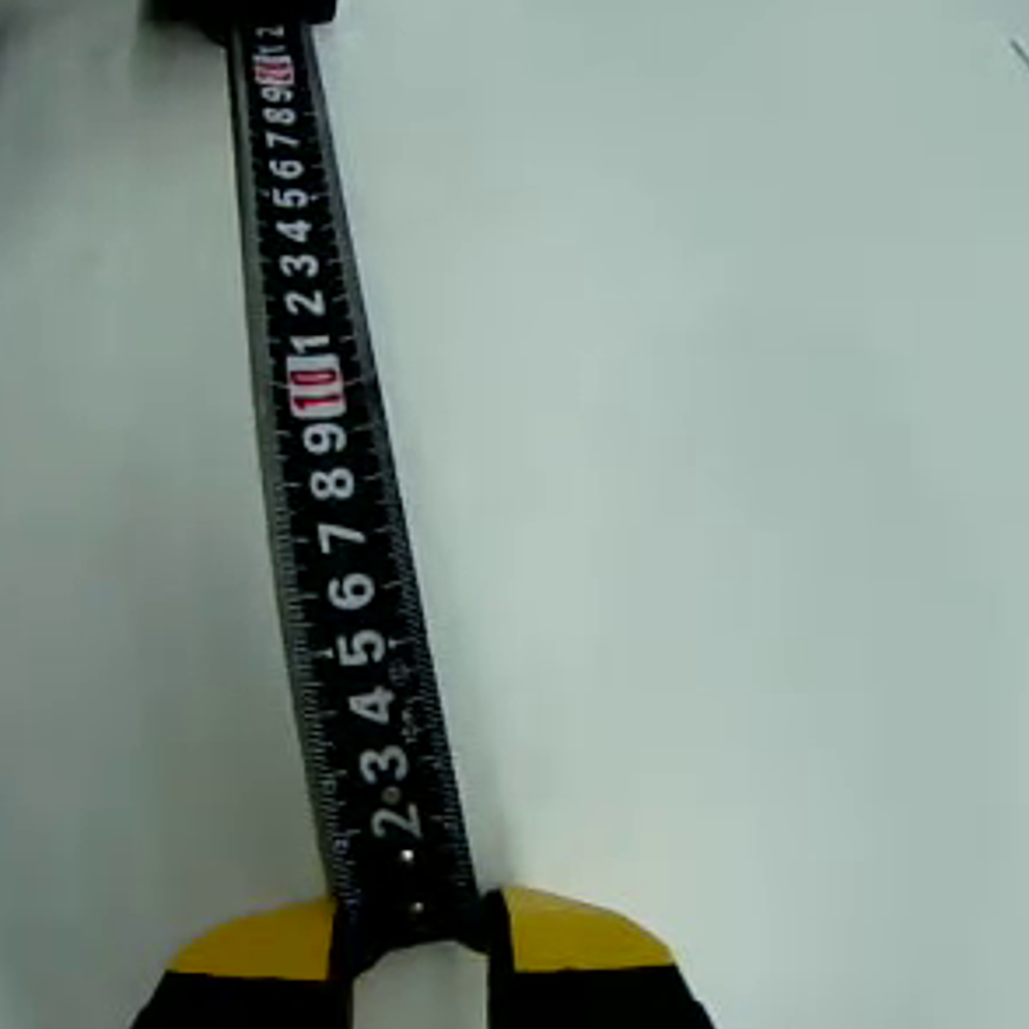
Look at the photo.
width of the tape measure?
0.022 m.
